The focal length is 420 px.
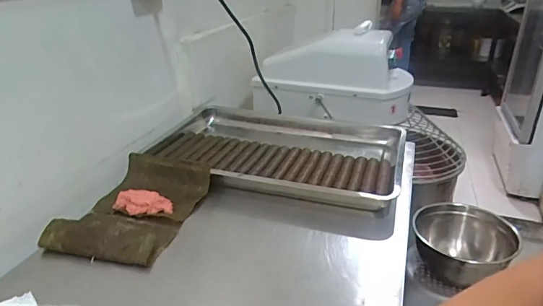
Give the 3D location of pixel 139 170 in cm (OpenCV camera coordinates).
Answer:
(-29.3, 3.9, 92.8)

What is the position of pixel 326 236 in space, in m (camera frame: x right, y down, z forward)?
(0.098, 0.151, 0.754)

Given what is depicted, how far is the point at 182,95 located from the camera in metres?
1.187

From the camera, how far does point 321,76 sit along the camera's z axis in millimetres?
1321

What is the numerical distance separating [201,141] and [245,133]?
20.9 cm

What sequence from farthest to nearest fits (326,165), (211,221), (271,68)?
1. (271,68)
2. (326,165)
3. (211,221)

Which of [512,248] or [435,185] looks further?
[435,185]

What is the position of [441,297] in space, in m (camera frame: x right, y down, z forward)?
(0.444, 0.378, 1.090)

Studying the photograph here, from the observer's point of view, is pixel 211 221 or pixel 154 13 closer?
pixel 211 221

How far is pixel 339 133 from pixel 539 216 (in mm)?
1461

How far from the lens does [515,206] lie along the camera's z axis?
2037 mm

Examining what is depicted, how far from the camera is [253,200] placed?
2.843 feet

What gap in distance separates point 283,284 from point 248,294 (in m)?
0.057

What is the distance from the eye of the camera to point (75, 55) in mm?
860

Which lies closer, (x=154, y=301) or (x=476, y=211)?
(x=154, y=301)

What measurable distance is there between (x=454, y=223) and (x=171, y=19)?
39.17 inches

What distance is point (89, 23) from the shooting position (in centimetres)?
86.6

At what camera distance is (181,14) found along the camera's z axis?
1.130m

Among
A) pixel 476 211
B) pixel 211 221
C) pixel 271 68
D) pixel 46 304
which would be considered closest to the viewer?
pixel 46 304

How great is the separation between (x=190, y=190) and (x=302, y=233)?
259mm

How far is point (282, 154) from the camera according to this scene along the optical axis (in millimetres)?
1004

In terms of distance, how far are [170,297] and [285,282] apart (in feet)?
0.575

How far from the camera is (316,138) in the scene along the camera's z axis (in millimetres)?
1154
